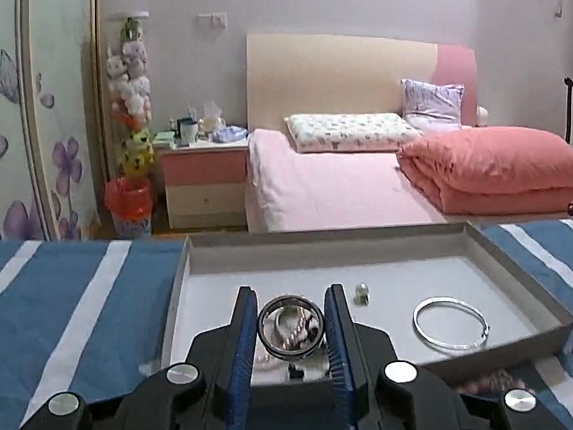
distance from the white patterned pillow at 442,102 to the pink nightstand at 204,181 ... 148 cm.
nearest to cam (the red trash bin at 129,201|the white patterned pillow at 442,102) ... The red trash bin.
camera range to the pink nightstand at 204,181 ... 205 cm.
